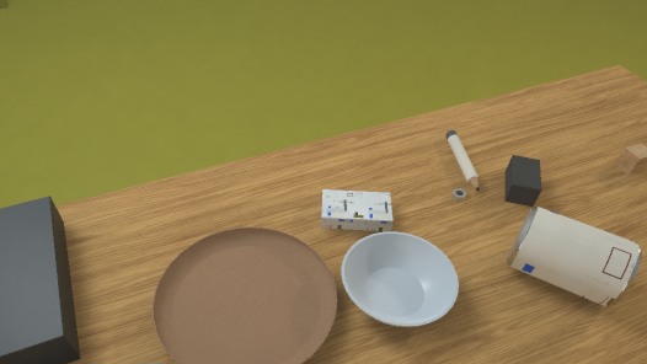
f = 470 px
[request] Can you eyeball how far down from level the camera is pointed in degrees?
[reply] 42
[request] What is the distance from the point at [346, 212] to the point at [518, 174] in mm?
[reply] 236
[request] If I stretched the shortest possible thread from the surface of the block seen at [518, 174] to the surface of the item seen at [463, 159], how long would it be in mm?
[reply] 35
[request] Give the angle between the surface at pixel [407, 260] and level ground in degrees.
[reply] 41
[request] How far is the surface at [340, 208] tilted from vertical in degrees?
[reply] 90
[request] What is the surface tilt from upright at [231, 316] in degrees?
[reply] 90
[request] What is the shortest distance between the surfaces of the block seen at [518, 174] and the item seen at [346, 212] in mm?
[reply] 155
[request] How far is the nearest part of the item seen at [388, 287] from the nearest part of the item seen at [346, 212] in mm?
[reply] 33
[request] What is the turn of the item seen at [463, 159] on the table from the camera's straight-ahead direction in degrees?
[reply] 9
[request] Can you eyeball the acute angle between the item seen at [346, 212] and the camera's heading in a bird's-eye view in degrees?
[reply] 89
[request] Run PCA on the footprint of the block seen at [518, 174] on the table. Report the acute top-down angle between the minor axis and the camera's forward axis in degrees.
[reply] 75
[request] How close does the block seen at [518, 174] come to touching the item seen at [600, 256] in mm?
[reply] 59
